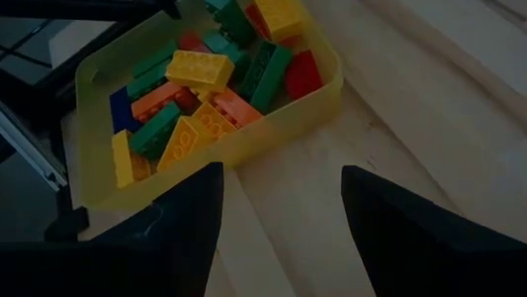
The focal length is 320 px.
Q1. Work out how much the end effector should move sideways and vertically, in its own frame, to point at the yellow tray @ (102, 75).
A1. Shift 192 mm to the left and 27 mm down.

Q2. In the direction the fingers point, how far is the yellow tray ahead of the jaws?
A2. About 275 mm, forward only.

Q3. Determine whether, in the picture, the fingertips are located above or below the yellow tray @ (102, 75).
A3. In the picture, the fingertips are below the yellow tray @ (102, 75).

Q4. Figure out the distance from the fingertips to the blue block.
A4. 291 mm, roughly.

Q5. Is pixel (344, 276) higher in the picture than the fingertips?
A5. No.

